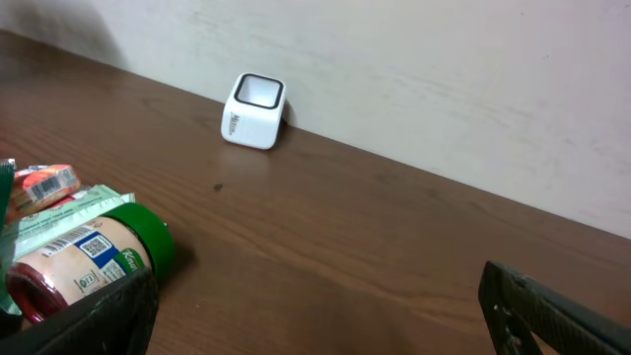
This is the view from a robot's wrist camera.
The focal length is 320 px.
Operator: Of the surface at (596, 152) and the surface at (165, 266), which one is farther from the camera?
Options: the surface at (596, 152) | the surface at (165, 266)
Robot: the surface at (596, 152)
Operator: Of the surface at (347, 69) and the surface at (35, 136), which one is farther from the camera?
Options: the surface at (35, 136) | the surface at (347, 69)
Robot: the surface at (347, 69)
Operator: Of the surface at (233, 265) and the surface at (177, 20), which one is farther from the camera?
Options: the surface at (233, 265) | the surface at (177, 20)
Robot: the surface at (177, 20)
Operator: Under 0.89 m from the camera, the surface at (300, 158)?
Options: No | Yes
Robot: Yes
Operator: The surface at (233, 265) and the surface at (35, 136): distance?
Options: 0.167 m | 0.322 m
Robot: 0.322 m
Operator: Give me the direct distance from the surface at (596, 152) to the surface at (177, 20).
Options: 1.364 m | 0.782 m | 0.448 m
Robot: 0.782 m
